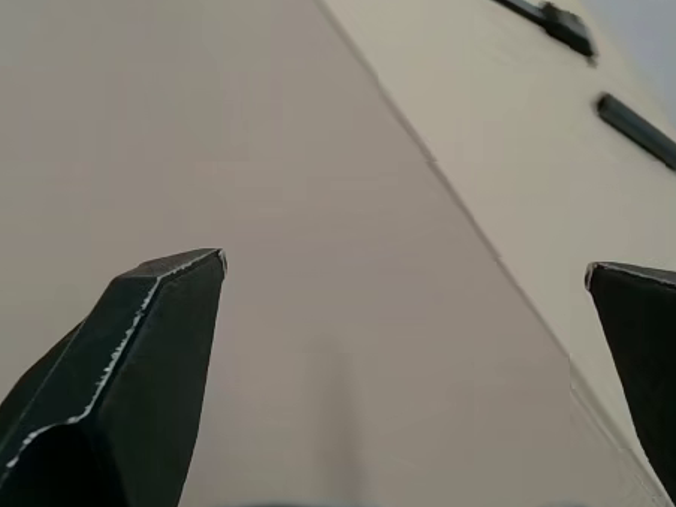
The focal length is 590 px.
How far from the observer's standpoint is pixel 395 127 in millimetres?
341

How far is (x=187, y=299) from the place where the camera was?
83 mm

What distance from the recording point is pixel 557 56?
0.53 metres

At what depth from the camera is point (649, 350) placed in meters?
0.08

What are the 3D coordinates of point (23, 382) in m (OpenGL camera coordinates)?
(-0.032, -0.013, -0.063)

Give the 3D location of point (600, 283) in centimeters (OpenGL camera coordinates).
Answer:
(4.4, -0.5, -9.7)

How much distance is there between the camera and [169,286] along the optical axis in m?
0.08

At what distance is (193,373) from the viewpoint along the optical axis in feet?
0.28

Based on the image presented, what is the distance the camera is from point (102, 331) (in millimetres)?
68

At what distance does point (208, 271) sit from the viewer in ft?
0.32

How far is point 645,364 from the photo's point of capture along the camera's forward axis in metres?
0.08

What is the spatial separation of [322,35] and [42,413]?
32.2cm

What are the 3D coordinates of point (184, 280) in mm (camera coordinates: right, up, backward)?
(-21, -4, -83)
